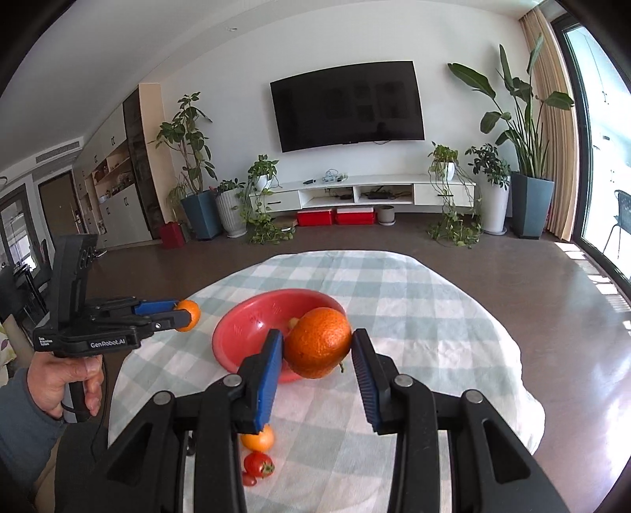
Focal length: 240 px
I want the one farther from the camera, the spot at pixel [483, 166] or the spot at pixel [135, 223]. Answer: spot at pixel [135, 223]
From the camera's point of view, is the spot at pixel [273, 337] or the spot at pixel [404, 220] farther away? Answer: spot at pixel [404, 220]
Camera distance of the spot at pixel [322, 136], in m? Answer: 1.97
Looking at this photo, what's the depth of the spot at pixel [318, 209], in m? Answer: 2.23
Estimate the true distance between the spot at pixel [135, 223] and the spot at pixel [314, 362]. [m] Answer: 4.07
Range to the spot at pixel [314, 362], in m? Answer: 0.11
